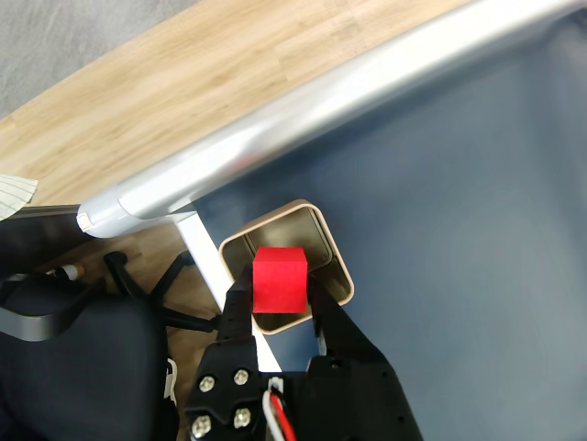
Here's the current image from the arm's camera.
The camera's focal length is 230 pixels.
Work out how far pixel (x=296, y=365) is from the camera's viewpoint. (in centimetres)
22.5 centimetres
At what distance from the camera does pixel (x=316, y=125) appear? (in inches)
4.8 inches
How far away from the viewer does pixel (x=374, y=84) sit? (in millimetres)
115 millimetres
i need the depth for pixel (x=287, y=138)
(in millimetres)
123 millimetres
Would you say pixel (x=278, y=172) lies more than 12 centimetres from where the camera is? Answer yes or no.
yes
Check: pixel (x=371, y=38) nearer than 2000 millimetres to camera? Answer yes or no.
yes
